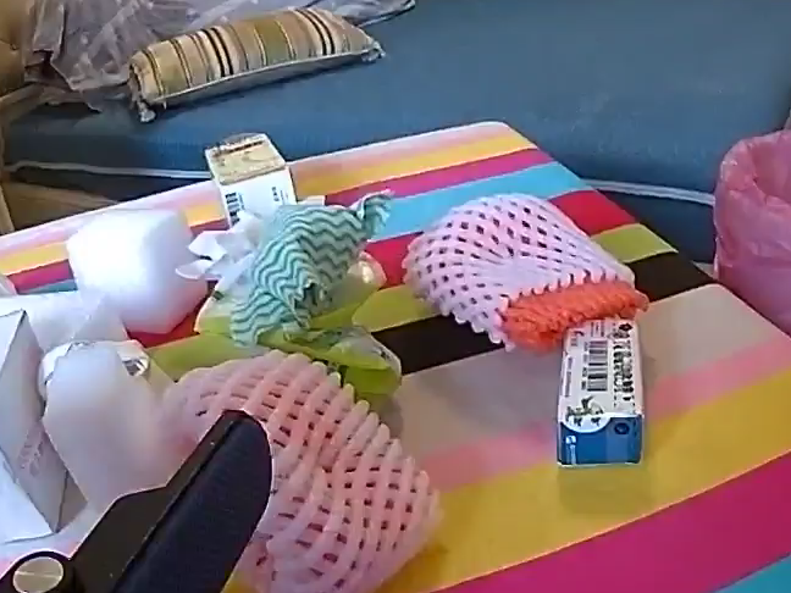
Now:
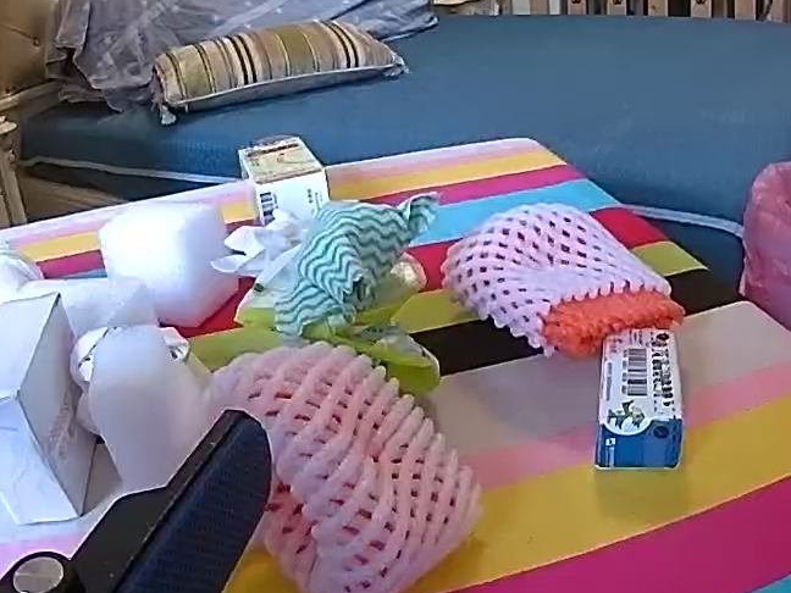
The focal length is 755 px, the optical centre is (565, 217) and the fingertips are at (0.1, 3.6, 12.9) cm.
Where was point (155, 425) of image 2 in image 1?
[112, 444]
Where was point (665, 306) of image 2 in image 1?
[628, 295]
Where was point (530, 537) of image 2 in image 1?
[492, 539]
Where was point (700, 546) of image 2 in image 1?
[665, 542]
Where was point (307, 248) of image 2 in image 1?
[261, 254]
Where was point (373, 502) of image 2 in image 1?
[323, 515]
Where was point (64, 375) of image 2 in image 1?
[32, 392]
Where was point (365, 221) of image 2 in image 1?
[318, 224]
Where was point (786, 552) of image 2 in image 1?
[755, 546]
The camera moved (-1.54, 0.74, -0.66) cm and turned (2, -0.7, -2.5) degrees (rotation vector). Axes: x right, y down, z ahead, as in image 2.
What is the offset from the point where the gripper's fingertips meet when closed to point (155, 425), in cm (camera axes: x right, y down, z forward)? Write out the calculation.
Match in image 1: (112, 444)
Lens distortion: too large to triangulate
Estimated depth ≈ 21.8 cm
Right of the camera ≈ -13.7 cm
Down from the camera ≈ 6.9 cm
Offset = (right, down, depth) − fingertips = (-13.7, 6.9, 21.8) − (0.1, 3.6, 12.9) = (-13.8, 3.3, 8.9) cm
Between the fingers? no
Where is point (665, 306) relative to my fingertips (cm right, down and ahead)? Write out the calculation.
Match in image 1: (628, 295)
Lens distortion: small
Without the rotation = (628, 295) rotated by (-2, 0.7, 2.5) degrees = (634, 325)
Parallax in x = 634 − 665 = -31 px
Pixels from centre = 634 − 565 = 69 px
Depth = (focal length × move right − pixels from centre × move ahead) / parallax = (755 × (-1.54) − 69 × (-0.66)) / (-31) = (-1162.7 − (-45.54)) / (-31) = -1117.16 / (-31) = 36.0 cm
Right of the camera = (x − centre x) × depth / focal length = (665 − 565) × 36.0 / 755 = 4.8 cm
Down from the camera = (y − centre y) × depth / focal length = (306 − 217) × 36.0 / 755 = 4.2 cm
Offset = (right, down, depth) − fingertips = (4.8, 4.2, 36.0) − (0.1, 3.6, 12.9) = (4.7, 0.6, 23.1) cm
Between the fingers? no
